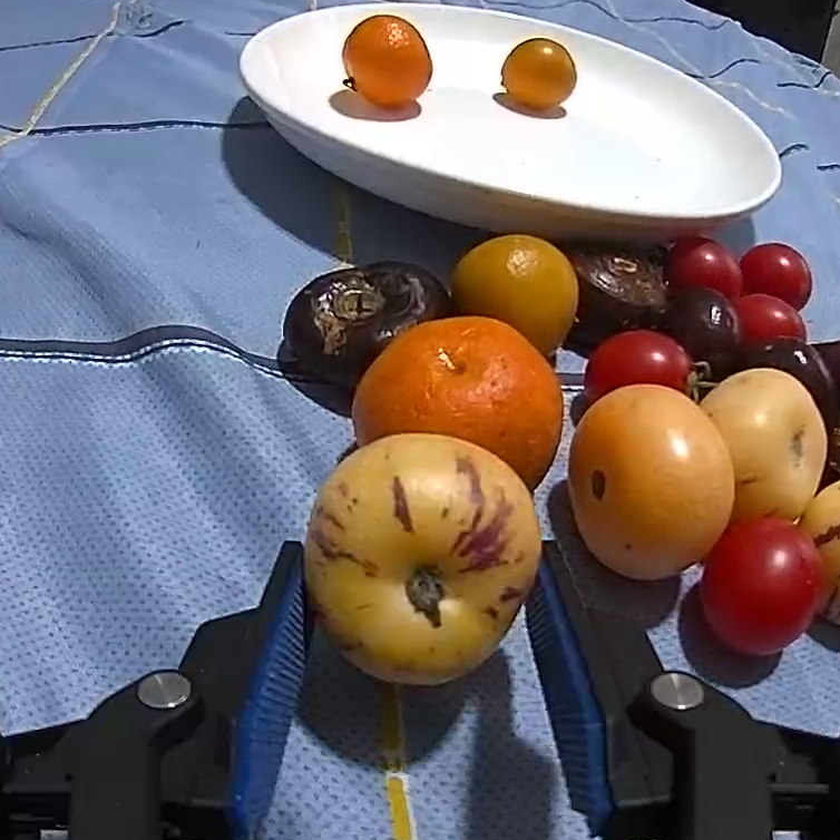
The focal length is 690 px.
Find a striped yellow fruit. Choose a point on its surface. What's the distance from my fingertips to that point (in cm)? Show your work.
Where the fingertips would meet: pixel (416, 572), depth ≈ 13.1 cm
Striped yellow fruit: pixel (421, 556), depth ≈ 9.8 cm
Forward = object depth − fingertip depth = 9.8 − 13.1 = -3.3 cm
Right of the fingertips ≈ 0.1 cm
Down from the fingertips ≈ -1.1 cm
Total distance = √(forward² + right² + down²) = √((-3.3)² + 0.1² + (-1.1)²) = 3.5 cm
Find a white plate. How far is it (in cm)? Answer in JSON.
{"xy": [651, 182], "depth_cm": 29.4}
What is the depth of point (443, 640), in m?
0.098
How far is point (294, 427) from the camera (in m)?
0.171
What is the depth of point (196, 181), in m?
0.259
